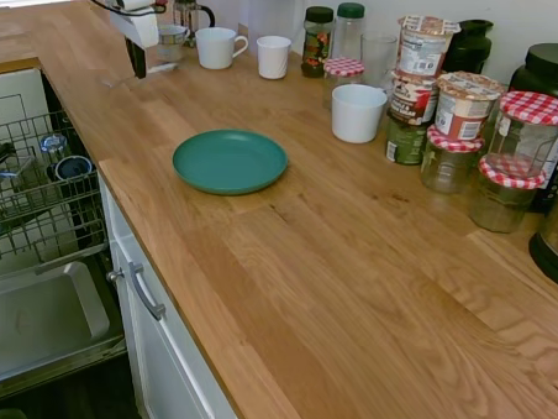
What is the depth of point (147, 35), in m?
0.951
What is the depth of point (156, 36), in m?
0.961
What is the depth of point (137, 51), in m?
1.042
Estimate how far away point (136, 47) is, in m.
1.034
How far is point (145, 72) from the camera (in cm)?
108.8
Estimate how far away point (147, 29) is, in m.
0.946
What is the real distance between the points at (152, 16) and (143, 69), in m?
0.164
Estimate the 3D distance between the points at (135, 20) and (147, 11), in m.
0.031
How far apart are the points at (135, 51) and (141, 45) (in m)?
0.086
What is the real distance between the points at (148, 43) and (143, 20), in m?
0.047
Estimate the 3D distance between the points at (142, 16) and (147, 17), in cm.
1.0
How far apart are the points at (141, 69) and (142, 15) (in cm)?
16.6
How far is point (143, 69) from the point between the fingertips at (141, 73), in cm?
1.7
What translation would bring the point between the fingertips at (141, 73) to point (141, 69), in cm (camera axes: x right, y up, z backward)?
0.3, 0.5, 1.7
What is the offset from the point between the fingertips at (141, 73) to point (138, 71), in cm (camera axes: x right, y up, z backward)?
-0.2, 0.2, 1.9
